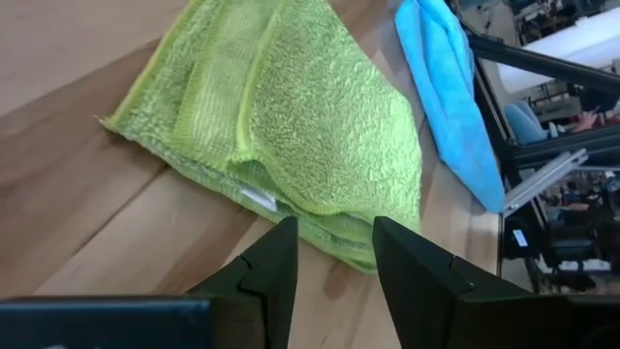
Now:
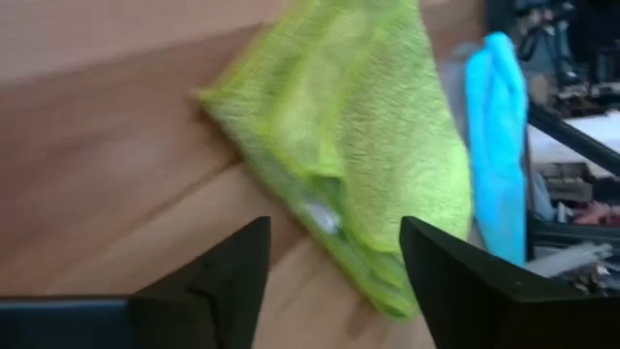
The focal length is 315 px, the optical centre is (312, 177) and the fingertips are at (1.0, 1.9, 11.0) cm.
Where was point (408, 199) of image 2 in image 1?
[352, 160]
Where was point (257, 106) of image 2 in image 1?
[165, 117]
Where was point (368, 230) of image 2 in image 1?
[314, 197]
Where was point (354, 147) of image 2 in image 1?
[279, 128]
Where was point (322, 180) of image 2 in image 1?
[243, 166]
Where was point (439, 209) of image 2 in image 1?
[388, 162]
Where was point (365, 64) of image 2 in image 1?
[269, 49]
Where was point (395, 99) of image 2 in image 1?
[313, 72]
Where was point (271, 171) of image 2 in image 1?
[196, 170]
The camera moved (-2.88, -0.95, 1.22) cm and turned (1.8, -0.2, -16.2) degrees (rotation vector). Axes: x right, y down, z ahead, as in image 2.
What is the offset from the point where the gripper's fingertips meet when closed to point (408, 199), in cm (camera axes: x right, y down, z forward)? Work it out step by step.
Same point in image 1: (352, 160)
Lens distortion: small
Without the rotation = (352, 160) rotated by (-1.8, 0.2, 16.2) degrees = (355, 182)
Parallax in x = 355 - 408 = -53 px
Pixels from centre = 355 - 312 = 43 px
Depth = (focal length * move right - pixels from centre * move ahead) / parallax = (315 * (-2.88) - 43 * 1.22) / (-53) = (-907.2 - 52.46) / (-53) = -959.66 / (-53) = 18.1 cm
Right of the camera = (x - centre x) * depth / focal length = (408 - 312) * 18.1 / 315 = 5.5 cm
Down from the camera = (y - centre y) * depth / focal length = (199 - 177) * 18.1 / 315 = 1.3 cm
Offset = (right, down, depth) - fingertips = (5.5, 1.3, 18.1) - (1.0, 1.9, 11.0) = (4.5, -0.6, 7.1) cm
Would closing now pinch that exact spot? no
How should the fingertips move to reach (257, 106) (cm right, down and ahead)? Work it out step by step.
Same point in image 1: (165, 117)
Lens distortion: small
Without the rotation = (165, 117) rotated by (-1.8, 0.2, 16.2) degrees = (188, 89)
Parallax in x = 188 - 257 = -69 px
Pixels from centre = 188 - 312 = -124 px
Depth = (focal length * move right - pixels from centre * move ahead) / parallax = (315 * (-2.88) - (-124) * 1.22) / (-69) = (-907.2 - (-151.28)) / (-69) = -755.92 / (-69) = 11.0 cm
Right of the camera = (x - centre x) * depth / focal length = (257 - 312) * 11.0 / 315 = -1.9 cm
Down from the camera = (y - centre y) * depth / focal length = (106 - 177) * 11.0 / 315 = -2.5 cm
Offset = (right, down, depth) - fingertips = (-1.9, -2.5, 11.0) - (1.0, 1.9, 11.0) = (-2.9, -4.4, 0.0) cm
Would closing now pinch that exact spot? no
